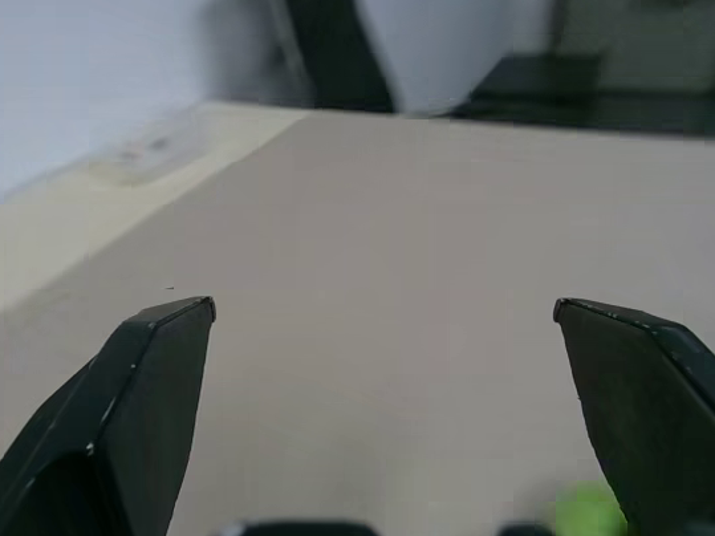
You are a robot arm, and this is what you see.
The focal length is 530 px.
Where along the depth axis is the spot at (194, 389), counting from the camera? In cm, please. 9 centimeters
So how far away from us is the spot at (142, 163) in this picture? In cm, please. 72 centimeters
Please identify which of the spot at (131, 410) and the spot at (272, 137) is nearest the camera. The spot at (131, 410)
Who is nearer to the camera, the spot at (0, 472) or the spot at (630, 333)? The spot at (0, 472)
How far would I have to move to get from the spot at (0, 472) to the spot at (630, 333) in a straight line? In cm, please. 9 centimeters
